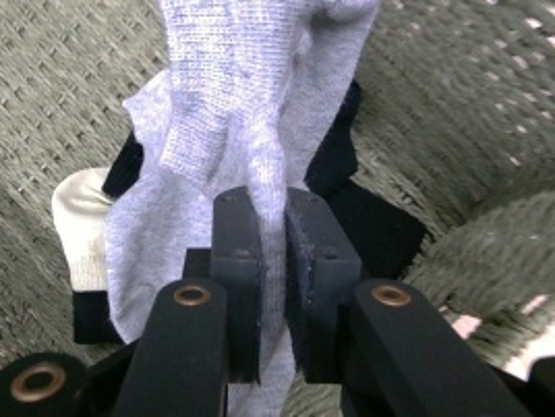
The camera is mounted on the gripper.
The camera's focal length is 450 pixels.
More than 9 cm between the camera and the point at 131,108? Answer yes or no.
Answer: Yes.
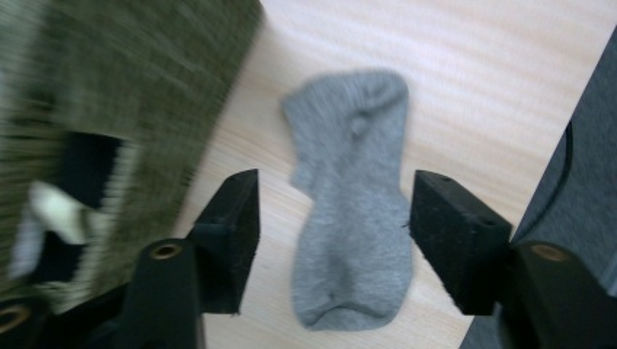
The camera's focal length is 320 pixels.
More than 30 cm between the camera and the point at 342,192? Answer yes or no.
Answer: No.
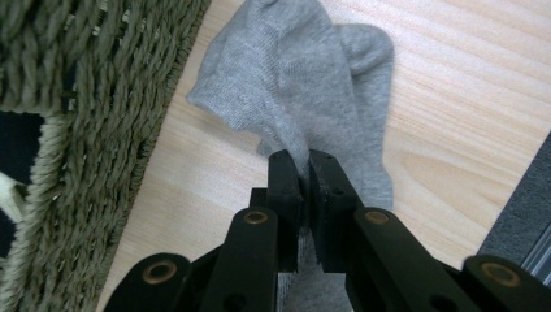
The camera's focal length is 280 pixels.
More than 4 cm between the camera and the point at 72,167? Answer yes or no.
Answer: Yes.
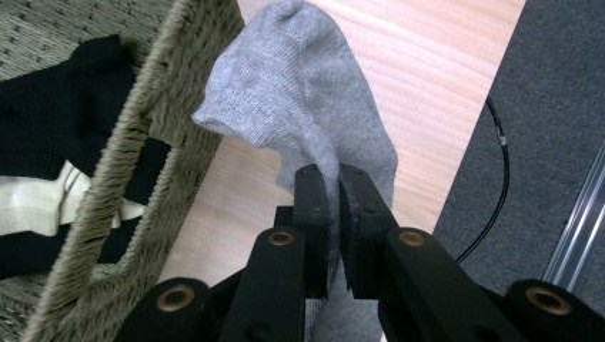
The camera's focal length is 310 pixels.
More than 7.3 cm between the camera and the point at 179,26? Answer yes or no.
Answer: Yes.
